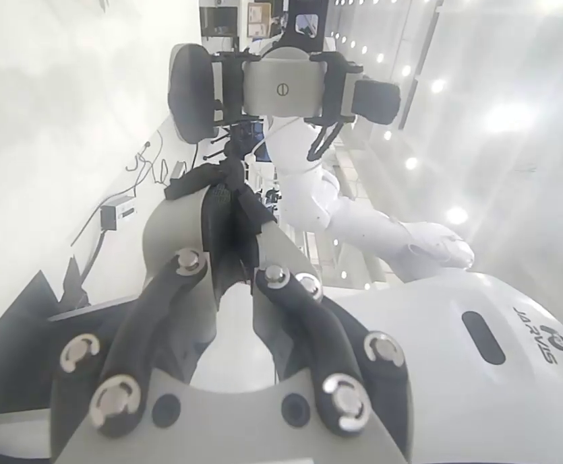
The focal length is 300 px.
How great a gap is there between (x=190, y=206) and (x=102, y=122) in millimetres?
283

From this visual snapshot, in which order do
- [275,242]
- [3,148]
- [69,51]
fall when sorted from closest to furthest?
[275,242] → [3,148] → [69,51]

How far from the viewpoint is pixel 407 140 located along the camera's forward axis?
5.742m

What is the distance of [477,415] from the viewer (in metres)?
0.401

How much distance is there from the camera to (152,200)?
2079 mm

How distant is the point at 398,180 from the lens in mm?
5958

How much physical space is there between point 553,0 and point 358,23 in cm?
326.6

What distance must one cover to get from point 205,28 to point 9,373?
314.8cm

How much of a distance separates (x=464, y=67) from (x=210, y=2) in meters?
4.409

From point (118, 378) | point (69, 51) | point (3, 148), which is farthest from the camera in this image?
point (69, 51)

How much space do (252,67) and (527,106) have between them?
5.111 metres

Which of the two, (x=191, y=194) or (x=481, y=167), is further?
(x=481, y=167)

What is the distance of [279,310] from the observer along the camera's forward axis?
8.6 cm

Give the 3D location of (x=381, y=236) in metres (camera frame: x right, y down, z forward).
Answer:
(0.181, 0.002, 0.604)

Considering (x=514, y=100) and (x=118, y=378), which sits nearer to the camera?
(x=118, y=378)

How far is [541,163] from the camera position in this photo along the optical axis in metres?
3.990

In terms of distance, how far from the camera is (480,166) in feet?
15.138

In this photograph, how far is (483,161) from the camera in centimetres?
456.2

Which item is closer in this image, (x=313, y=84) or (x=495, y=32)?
(x=313, y=84)

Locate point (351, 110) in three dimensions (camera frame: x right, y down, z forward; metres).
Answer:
(0.043, -0.080, 0.193)

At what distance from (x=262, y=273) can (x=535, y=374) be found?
450 mm

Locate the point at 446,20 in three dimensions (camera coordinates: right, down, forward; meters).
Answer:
(2.600, -3.446, 4.883)

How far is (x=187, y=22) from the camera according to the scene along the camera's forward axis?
1.869 feet
